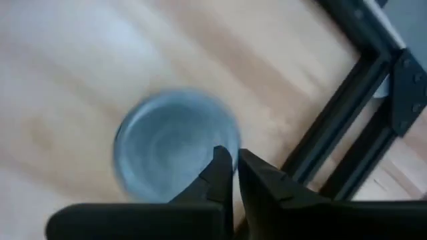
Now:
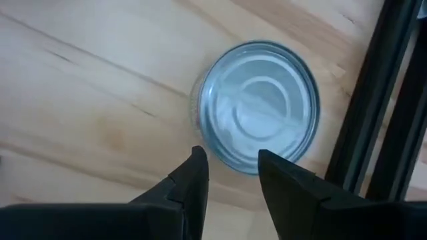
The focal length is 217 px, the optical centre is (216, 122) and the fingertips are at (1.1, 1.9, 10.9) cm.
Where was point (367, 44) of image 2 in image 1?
[323, 106]
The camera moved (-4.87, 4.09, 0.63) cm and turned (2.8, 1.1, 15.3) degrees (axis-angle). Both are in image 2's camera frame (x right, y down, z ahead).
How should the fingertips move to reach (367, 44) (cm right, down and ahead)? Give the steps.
Match in image 1: (323, 106)
Lens distortion: small
With the camera's turn undone = (323, 106) rotated by (-2.8, -1.1, -15.3) degrees = (311, 90)
Disparity in x = 311 - 367 = -56 px
Pixels from centre = 311 - 216 = 95 px
Depth = (focal length * move right - pixels from centre * move ahead) / disparity = (217 * (-4.87) - 95 * 0.63) / (-56) = (-1056.79 - 59.85) / (-56) = -1116.64 / (-56) = 19.9 cm
Right of the camera ≈ 14.0 cm
Down from the camera ≈ -7.3 cm
From the fingertips = (right, down, depth) - fingertips = (14.0, -7.3, 19.9) - (1.1, 1.9, 10.9) = (12.9, -9.2, 9.0) cm
Between the fingers? no
